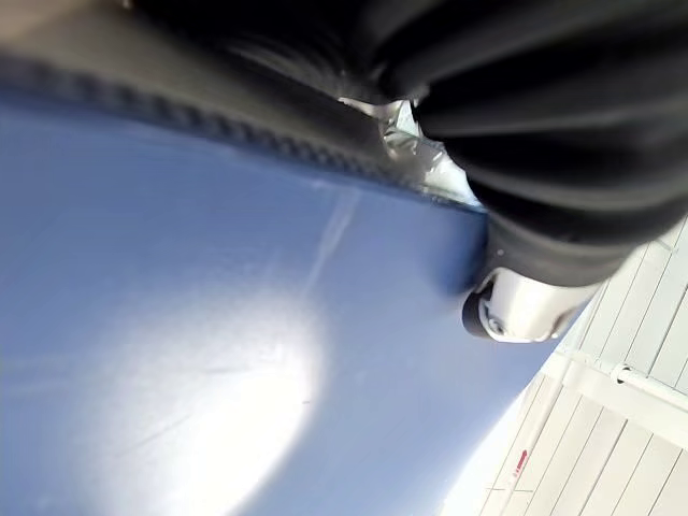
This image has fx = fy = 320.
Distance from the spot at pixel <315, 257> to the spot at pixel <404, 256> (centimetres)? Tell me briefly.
Between the spot at pixel <404, 256> and the spot at pixel <315, 257>, the distance is 2.6 centimetres.
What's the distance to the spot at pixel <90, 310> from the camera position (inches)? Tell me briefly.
From the lens, the spot at pixel <90, 310> is about 2.4 inches away.
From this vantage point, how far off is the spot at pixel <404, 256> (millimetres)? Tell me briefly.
Along the camera's viewing axis, the spot at pixel <404, 256> is 85 millimetres out.
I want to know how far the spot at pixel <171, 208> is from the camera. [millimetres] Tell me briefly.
The distance between the lens and the spot at pixel <171, 208> is 57 millimetres.
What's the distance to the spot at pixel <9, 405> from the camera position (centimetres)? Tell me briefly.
Relative to the camera, the spot at pixel <9, 405> sits at a depth of 6.0 centimetres.
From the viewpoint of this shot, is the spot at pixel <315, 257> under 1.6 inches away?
nope
